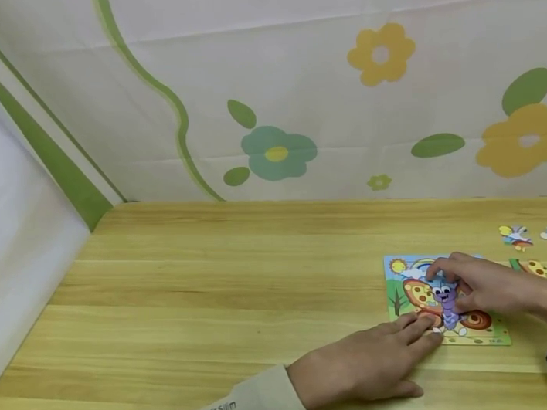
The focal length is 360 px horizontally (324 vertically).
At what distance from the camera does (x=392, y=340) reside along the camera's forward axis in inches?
15.08

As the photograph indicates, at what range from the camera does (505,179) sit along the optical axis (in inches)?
22.14

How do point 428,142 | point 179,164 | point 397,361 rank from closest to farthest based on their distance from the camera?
point 397,361
point 428,142
point 179,164

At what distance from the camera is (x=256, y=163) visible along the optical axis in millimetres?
611

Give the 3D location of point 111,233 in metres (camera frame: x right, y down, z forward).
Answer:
(-0.288, 0.058, 0.680)

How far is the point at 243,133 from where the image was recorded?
22.14 inches

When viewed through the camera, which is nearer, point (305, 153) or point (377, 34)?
point (377, 34)

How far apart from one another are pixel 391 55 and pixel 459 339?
1.335 ft

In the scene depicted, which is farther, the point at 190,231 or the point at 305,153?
the point at 190,231

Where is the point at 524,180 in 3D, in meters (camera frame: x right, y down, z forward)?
(0.418, -0.047, 0.558)

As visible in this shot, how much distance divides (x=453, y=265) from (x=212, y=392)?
0.35m

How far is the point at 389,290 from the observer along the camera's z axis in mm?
499

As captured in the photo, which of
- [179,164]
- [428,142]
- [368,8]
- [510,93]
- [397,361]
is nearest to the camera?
[397,361]

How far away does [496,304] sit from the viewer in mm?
380

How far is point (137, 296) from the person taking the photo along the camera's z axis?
0.57 meters

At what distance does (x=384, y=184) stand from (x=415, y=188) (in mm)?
55

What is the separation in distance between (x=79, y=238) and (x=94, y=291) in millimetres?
121

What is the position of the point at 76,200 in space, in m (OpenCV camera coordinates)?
(-0.356, -0.007, 0.701)

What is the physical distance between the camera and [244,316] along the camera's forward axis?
0.52 metres

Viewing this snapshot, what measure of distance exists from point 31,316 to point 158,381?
0.24 meters

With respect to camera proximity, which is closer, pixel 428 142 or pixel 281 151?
pixel 428 142

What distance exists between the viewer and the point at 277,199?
0.68m

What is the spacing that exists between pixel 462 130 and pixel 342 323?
1.163 ft
